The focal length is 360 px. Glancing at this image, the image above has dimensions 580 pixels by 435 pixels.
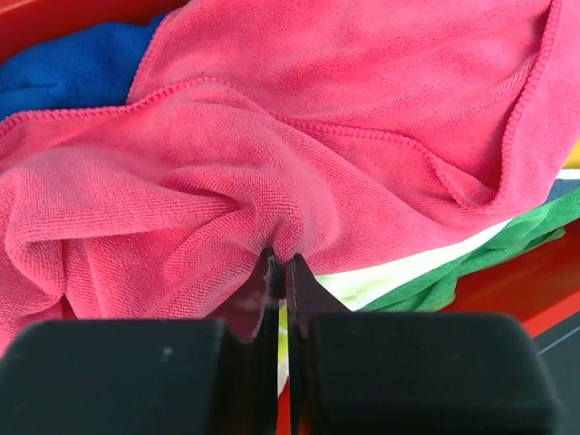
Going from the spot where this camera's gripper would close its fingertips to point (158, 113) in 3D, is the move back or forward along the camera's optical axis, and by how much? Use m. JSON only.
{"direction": "forward", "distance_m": 0.020}

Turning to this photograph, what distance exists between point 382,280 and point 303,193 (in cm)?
10.9

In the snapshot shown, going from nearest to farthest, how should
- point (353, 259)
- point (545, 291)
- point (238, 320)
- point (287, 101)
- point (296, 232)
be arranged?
point (238, 320)
point (296, 232)
point (353, 259)
point (287, 101)
point (545, 291)

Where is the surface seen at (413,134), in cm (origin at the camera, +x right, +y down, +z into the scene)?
(7.0, -4.8, 20.1)

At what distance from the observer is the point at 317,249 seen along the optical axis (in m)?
0.16

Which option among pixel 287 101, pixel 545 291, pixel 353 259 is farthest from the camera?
pixel 545 291

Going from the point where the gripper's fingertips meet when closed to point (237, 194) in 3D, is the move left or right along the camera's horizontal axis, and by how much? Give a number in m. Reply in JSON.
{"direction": "left", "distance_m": 0.018}

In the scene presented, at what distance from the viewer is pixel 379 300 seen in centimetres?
25.5

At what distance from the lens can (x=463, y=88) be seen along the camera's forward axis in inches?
7.70

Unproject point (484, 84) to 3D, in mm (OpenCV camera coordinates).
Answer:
(107, -74, 194)

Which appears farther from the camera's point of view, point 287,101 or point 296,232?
point 287,101

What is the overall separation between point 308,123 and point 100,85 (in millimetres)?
117

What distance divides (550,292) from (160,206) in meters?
0.25

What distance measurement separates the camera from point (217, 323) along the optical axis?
3.7 cm

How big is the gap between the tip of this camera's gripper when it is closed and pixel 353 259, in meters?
0.05

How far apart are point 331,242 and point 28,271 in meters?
0.12

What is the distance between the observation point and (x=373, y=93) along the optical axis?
7.81 inches

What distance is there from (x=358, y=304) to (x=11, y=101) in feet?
0.76

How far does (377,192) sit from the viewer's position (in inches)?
7.12

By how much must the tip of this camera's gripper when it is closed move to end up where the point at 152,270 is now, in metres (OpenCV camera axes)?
(-0.056, 0.004, 0.003)

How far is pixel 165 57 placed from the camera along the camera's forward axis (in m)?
0.20

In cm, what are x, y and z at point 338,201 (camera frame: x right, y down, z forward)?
(2.3, -0.9, 17.5)

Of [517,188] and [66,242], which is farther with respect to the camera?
[517,188]

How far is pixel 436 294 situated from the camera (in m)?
0.26

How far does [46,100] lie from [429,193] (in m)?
0.21

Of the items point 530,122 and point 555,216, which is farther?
point 555,216

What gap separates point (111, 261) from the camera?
0.487 feet
